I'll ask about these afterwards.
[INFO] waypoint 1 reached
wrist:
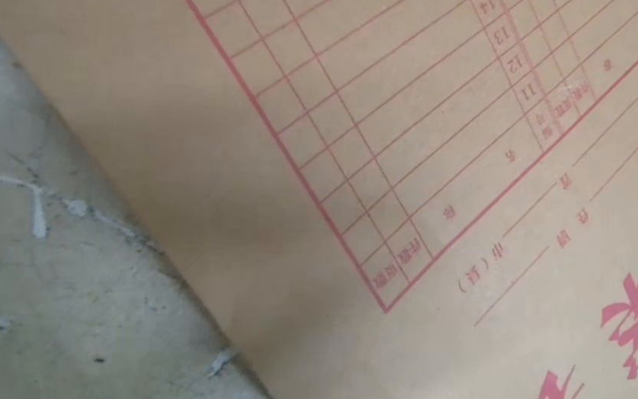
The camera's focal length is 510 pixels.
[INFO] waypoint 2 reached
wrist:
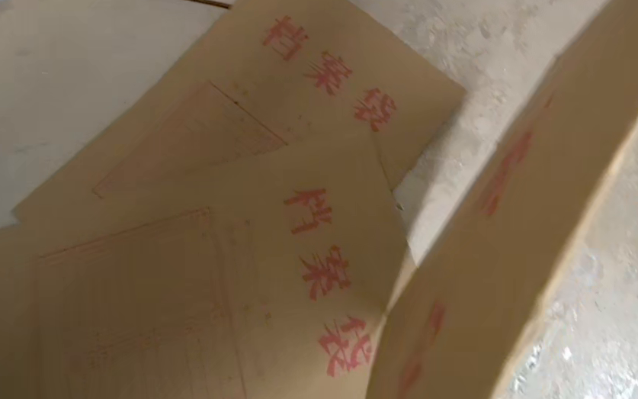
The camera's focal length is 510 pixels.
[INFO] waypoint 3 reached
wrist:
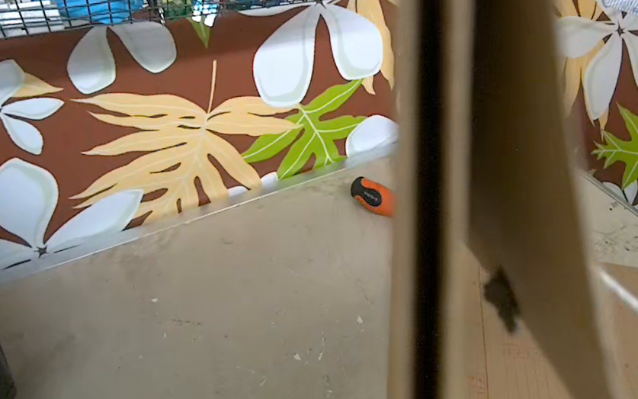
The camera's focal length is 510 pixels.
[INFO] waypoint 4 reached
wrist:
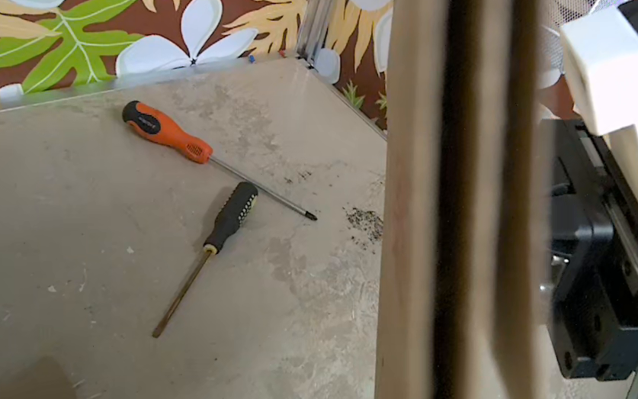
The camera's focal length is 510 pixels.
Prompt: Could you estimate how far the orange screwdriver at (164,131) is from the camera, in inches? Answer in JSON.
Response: {"answer_in": 25.8}

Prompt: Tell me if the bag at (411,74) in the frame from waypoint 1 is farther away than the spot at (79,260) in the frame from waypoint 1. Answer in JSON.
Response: {"answer": true}

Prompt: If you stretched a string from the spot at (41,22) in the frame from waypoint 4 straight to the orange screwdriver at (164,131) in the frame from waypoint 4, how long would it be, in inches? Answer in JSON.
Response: {"answer_in": 6.9}

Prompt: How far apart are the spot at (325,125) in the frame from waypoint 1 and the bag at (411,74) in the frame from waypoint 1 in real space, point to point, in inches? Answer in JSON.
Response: {"answer_in": 1.2}

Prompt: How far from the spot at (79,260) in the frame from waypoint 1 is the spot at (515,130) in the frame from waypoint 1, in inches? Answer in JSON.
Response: {"answer_in": 5.0}

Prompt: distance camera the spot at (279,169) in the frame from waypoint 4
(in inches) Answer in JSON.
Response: {"answer_in": 27.7}

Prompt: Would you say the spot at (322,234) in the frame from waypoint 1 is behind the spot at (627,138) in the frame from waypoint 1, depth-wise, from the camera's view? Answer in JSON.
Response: {"answer": false}

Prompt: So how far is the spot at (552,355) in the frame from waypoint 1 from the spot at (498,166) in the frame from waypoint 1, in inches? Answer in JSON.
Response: {"answer_in": 2.7}

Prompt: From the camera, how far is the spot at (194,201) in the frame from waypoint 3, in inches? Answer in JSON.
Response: {"answer_in": 28.1}

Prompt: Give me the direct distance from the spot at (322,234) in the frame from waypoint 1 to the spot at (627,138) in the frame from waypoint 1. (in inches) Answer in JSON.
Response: {"answer_in": 5.0}

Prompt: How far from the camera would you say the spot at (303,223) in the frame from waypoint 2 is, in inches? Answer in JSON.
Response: {"answer_in": 17.8}

